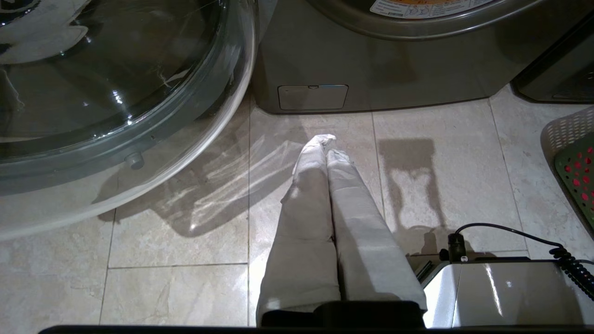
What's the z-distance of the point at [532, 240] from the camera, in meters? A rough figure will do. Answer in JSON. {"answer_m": 0.71}
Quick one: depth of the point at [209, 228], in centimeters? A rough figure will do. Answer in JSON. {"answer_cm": 73}
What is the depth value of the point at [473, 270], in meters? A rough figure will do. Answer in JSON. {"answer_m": 0.45}
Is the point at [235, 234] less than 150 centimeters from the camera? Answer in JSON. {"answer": true}
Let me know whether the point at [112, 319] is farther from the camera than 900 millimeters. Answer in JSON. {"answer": false}
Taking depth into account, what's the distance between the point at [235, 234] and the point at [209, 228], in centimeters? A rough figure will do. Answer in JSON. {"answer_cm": 7}
